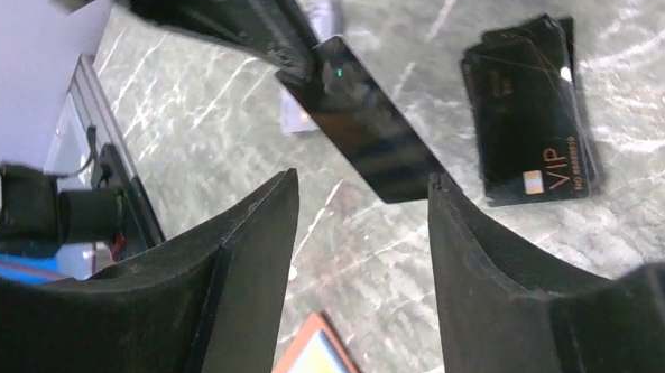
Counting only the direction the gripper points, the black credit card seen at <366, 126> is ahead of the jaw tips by 48 mm.
